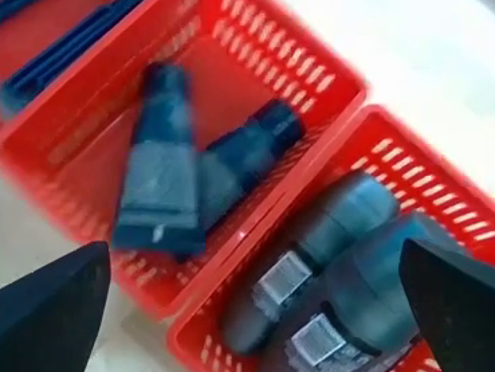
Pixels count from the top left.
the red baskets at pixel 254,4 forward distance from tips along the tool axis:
0.153 meters
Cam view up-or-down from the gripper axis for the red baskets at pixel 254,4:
Up
